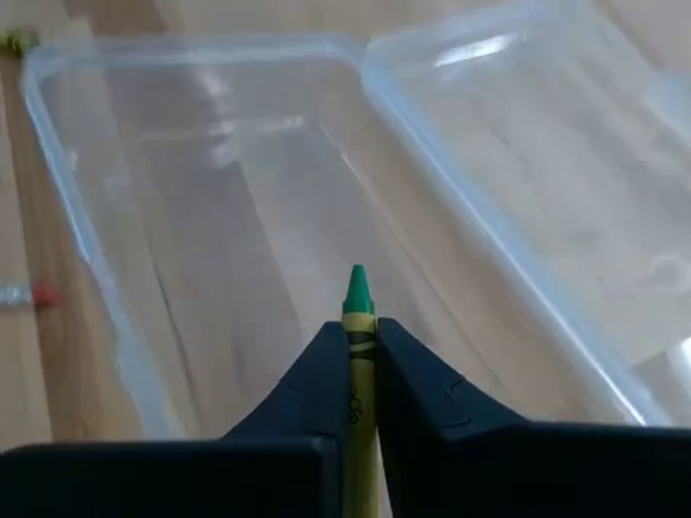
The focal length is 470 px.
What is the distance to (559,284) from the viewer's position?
19.3 cm

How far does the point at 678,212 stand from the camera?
0.22m

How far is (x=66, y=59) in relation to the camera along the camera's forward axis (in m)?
0.21

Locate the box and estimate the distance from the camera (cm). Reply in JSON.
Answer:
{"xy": [274, 187], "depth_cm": 19.4}

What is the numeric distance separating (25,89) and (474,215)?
0.21 metres

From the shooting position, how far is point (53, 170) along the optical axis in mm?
185

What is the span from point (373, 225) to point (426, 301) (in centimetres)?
3.7

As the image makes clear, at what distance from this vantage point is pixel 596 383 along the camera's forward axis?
176 millimetres

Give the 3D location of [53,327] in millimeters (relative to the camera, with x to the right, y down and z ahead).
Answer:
(-103, 24, 158)

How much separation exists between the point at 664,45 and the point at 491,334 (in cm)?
20.7

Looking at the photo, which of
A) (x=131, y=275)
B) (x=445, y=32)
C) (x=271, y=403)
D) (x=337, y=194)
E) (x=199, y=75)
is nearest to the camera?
(x=271, y=403)

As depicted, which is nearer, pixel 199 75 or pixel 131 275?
pixel 131 275

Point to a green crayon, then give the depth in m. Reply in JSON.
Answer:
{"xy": [357, 295], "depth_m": 0.107}

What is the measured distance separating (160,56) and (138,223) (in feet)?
0.31

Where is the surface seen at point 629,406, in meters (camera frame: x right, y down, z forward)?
(0.100, 0.052, 0.174)

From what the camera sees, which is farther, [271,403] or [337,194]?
[337,194]

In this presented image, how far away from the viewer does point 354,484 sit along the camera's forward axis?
8.4 cm

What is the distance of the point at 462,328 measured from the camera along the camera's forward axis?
17.8 cm

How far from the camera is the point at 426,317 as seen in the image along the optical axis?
17.7 centimetres
